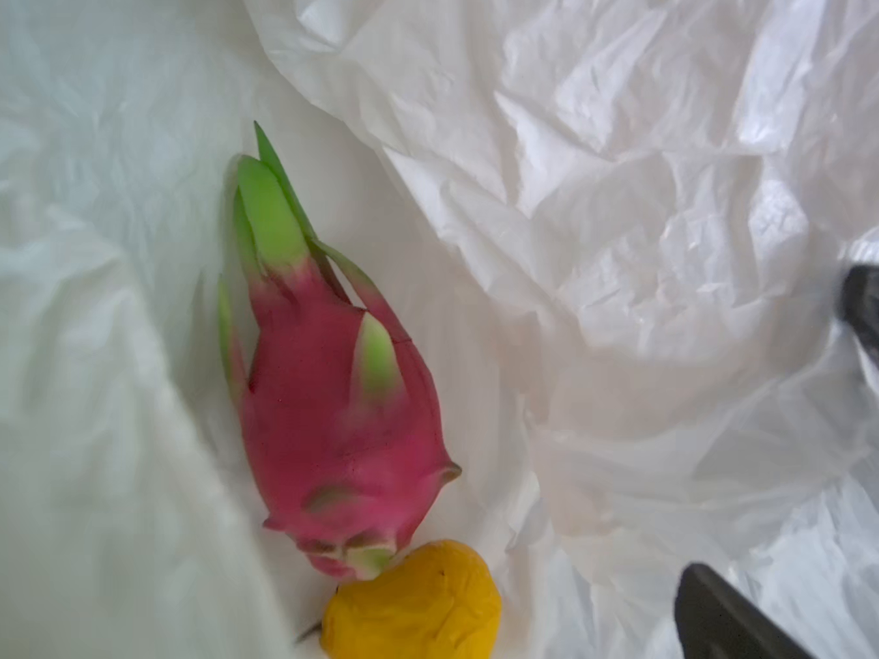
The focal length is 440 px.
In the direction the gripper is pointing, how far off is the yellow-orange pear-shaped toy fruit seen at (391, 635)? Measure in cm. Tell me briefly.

Approx. 6.3 cm.

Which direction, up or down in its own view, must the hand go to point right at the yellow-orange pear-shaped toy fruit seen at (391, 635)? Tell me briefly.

Down, in its own frame.

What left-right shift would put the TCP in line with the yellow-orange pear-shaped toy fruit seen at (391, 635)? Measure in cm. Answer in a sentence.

That's 3.3 cm to the left.

